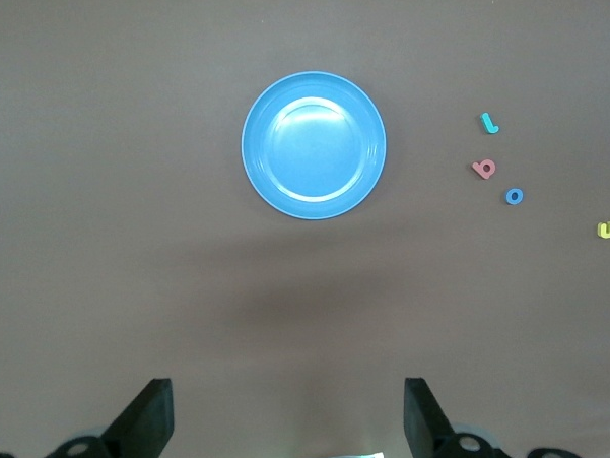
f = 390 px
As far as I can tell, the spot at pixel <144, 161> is 0.564 m from the camera.
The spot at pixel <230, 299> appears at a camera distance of 0.606 m.
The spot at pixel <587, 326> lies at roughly 0.627 m from the camera.
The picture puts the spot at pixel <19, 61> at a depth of 0.535 m.
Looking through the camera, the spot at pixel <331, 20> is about 0.531 m away.
